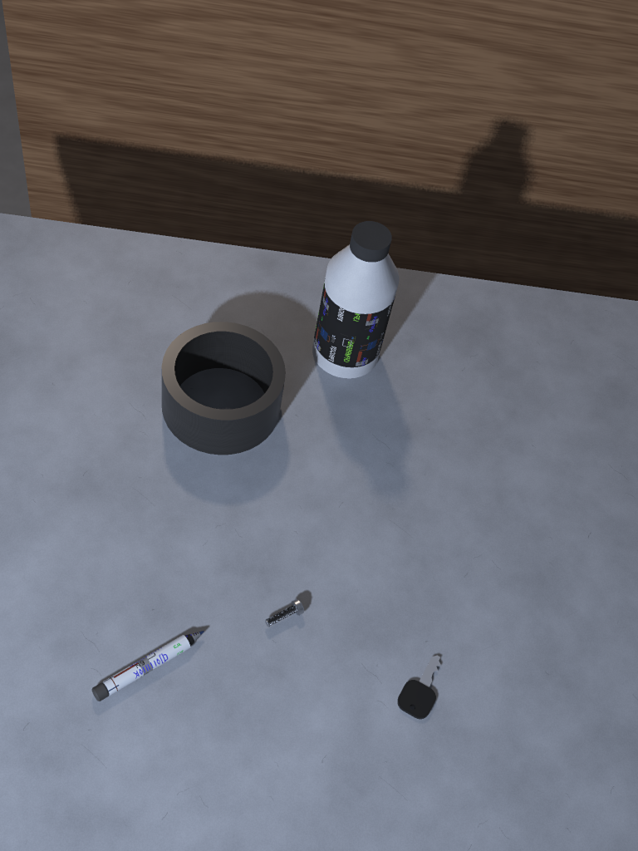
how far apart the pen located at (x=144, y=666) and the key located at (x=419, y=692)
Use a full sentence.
The pen located at (x=144, y=666) and the key located at (x=419, y=692) are 190 millimeters apart.
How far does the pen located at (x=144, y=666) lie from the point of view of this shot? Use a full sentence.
Looking through the camera, the pen located at (x=144, y=666) is about 714 millimeters away.
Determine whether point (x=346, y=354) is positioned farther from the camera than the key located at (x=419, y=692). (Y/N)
Y
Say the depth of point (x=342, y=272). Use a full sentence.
The estimated depth of point (x=342, y=272) from the camera is 805 millimeters.
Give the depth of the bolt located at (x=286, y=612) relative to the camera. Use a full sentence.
The bolt located at (x=286, y=612) is at a depth of 750 millimeters.
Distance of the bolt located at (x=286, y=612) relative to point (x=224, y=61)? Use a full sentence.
Point (x=224, y=61) and the bolt located at (x=286, y=612) are 690 millimeters apart.
